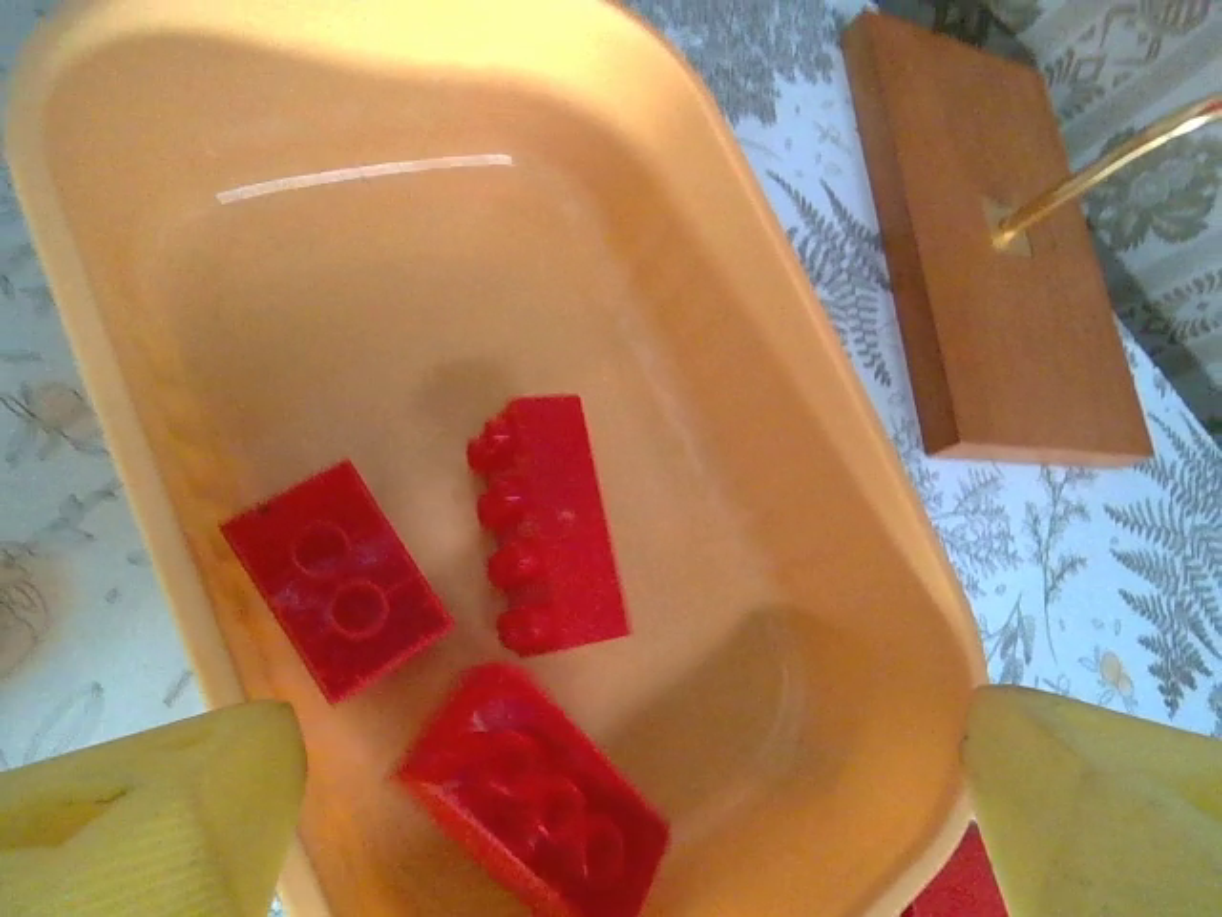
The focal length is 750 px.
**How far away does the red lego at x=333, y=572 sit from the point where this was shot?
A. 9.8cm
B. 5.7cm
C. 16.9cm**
C.

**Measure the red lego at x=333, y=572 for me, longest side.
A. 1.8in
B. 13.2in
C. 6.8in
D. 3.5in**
A.

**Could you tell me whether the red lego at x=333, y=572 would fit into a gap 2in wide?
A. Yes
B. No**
A.

